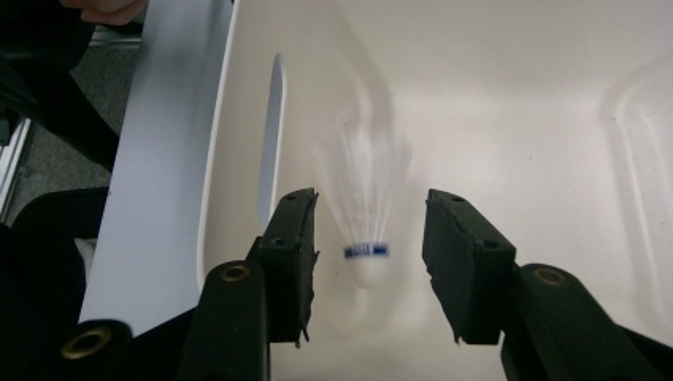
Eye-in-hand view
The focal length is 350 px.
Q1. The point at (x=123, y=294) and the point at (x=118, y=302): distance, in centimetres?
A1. Approximately 0.6 centimetres.

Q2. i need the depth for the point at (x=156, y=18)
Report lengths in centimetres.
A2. Its depth is about 30.6 centimetres.

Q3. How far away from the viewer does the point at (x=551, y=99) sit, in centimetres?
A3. 24.8 centimetres.

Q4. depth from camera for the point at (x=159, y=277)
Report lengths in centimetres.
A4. About 24.4 centimetres.

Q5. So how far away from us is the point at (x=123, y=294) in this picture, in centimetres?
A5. It's about 24.3 centimetres away.

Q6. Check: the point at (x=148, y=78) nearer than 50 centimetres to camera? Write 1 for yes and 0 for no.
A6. 1

